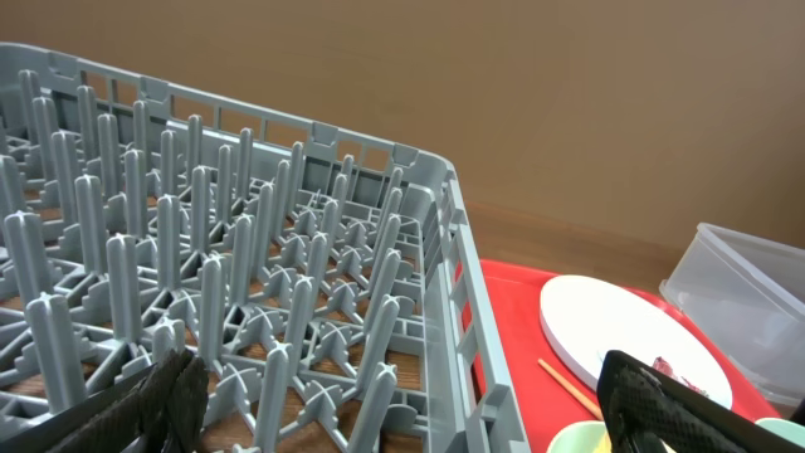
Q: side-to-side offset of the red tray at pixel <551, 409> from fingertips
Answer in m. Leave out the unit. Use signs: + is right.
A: +0.120
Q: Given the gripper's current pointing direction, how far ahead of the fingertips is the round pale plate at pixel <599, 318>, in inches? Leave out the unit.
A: 11.3
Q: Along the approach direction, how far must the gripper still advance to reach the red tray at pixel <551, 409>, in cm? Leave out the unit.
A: 15.7
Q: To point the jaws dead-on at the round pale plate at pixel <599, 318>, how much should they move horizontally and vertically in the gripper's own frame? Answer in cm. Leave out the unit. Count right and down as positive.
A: [+21.6, +21.4]
